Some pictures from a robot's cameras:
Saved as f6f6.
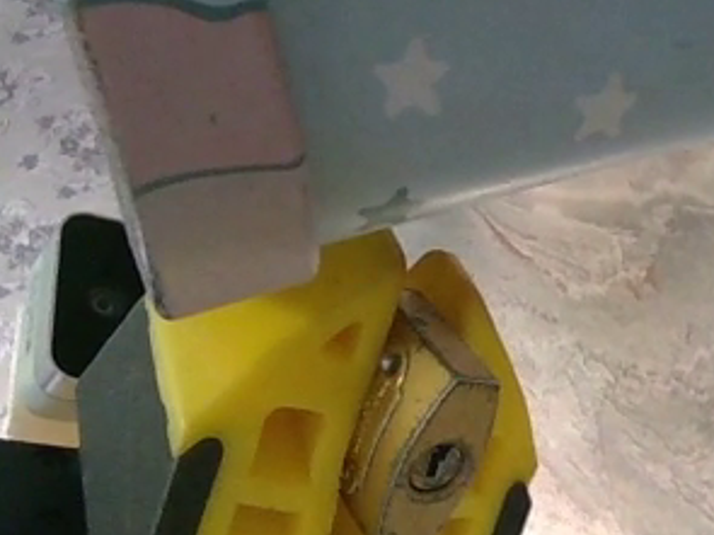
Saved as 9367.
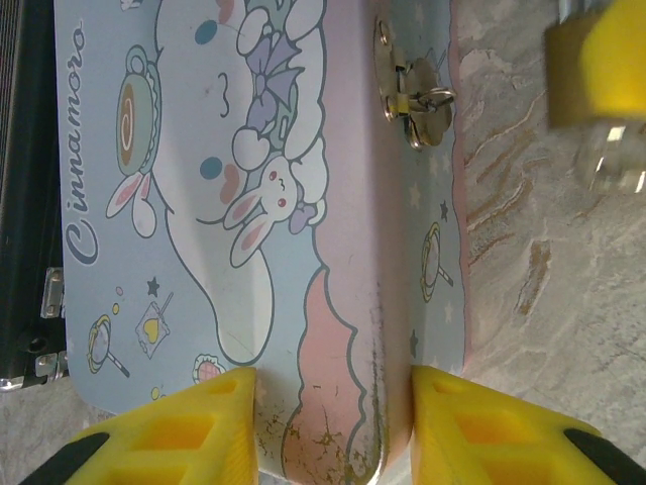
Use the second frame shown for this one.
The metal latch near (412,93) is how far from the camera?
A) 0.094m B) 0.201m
A

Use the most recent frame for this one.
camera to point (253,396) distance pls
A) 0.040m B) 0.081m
B

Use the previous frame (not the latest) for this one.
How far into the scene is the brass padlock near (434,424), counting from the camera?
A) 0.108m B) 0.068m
A

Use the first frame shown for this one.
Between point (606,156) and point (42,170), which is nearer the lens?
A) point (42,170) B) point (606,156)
B

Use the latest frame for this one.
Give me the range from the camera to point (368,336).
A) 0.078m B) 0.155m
A

